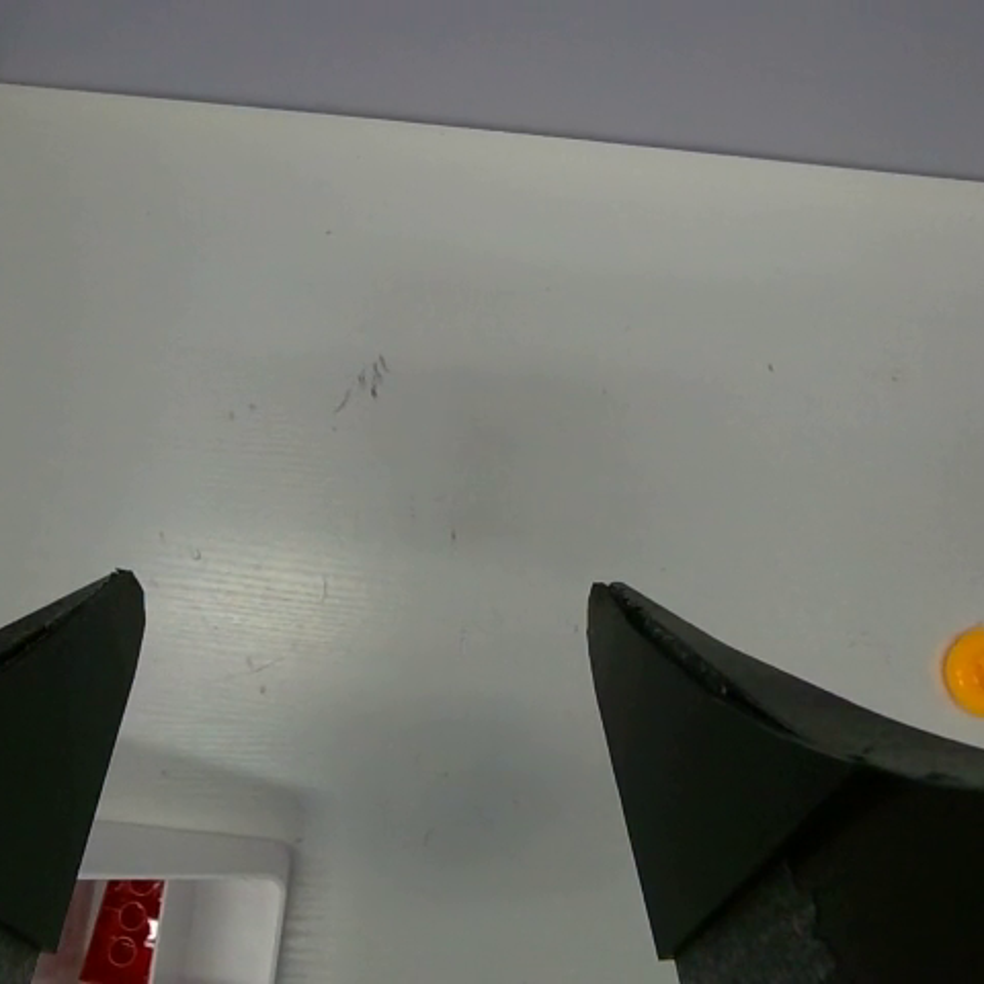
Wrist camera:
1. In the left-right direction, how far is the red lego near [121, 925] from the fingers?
Left 12 cm
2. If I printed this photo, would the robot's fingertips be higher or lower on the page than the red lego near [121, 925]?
Higher
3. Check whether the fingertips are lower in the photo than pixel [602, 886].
No
